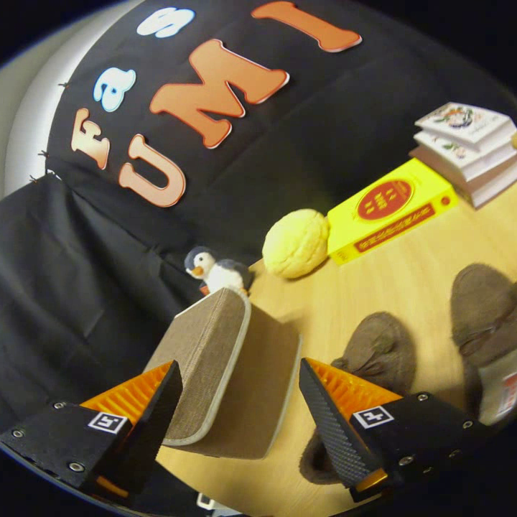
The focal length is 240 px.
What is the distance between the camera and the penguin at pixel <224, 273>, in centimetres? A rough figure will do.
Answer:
68cm
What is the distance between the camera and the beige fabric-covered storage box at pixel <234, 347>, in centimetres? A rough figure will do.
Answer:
27cm
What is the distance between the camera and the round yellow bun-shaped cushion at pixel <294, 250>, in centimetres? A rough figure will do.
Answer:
47cm
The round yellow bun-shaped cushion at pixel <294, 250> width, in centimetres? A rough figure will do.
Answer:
14cm
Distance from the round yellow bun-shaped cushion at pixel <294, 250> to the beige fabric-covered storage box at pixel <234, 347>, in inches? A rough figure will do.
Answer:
11in
